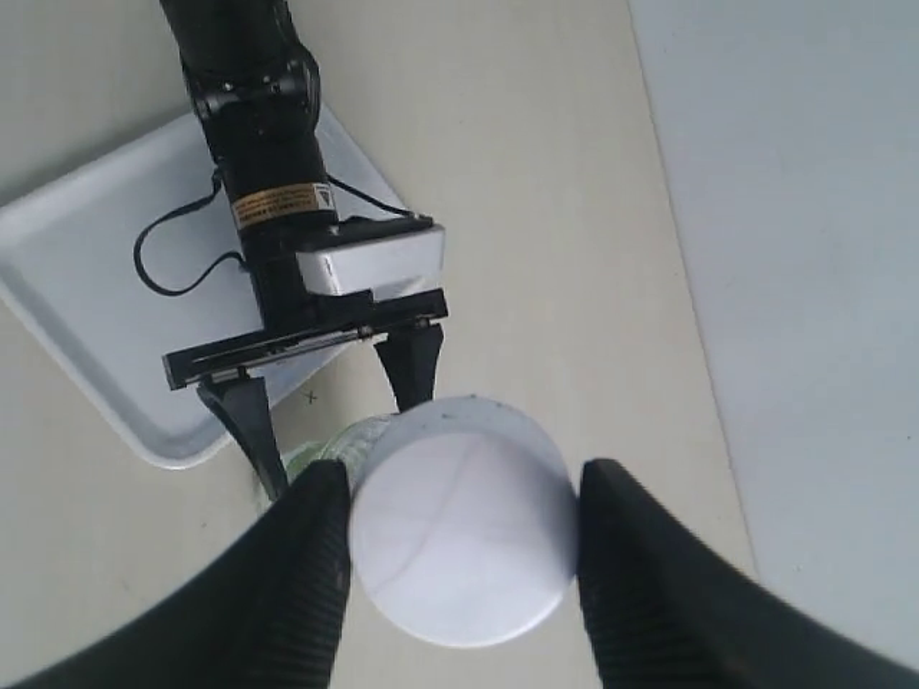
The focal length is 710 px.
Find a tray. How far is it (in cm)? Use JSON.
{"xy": [88, 287], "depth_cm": 45.0}
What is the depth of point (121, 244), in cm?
46.5
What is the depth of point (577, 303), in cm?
61.8
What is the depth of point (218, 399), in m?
0.319
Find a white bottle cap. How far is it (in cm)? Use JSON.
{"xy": [464, 518], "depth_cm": 10.2}
